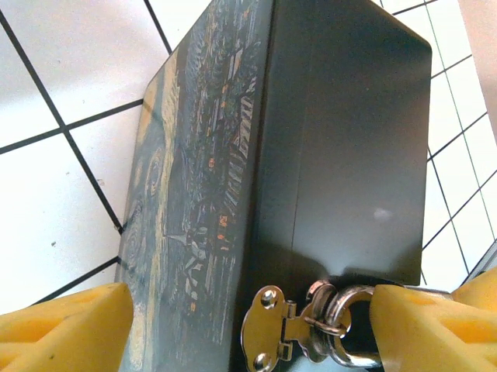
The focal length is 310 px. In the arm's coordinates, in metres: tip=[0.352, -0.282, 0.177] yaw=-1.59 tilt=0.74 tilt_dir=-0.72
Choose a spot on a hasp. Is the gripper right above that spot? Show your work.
Hasp: at (268, 337)
Where the gripper would land: (251, 299)
Gap right in the image ≈ -0.003 m
Gap up in the image ≈ -0.007 m
Image right, in the arm's axes = (cos(yaw), sin(yaw)) = (cos(-1.59), sin(-1.59)) = (-0.019, -1.000)
Image up, in the arm's axes = (-sin(yaw), cos(yaw)) = (1.000, -0.019)
Move = gap right * image right + gap up * image up = -0.003 * (-0.019, -1.000) + (-0.007) * (1.000, -0.019) = (-0.007, 0.003) m
Target = tip + move = (0.352, -0.282) + (-0.007, 0.003) = (0.345, -0.279) m
Length of the move = sqrt((-0.007)^2 + 0.003^2) = 0.008 m
Lined up (within 0.02 m)? 0.008 < 0.02, so yes
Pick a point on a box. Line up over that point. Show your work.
Box: at (342, 139)
Where the gripper would land: (251, 299)
Gap right in the image ≈ 0.028 m
Gap up in the image ≈ 0.051 m
Image right, in the arm's axes = (cos(yaw), sin(yaw)) = (cos(-1.59), sin(-1.59)) = (-0.019, -1.000)
Image up, in the arm's axes = (-sin(yaw), cos(yaw)) = (1.000, -0.019)
Move = gap right * image right + gap up * image up = 0.028 * (-0.019, -1.000) + 0.051 * (1.000, -0.019) = (0.050, -0.029) m
Target = tip + move = (0.352, -0.282) + (0.050, -0.029) = (0.402, -0.311) m
Length of the move = sqrt(0.050^2 + (-0.029)^2) = 0.058 m
Lined up already (within 0.02 m)? 0.058 >= 0.02, so no
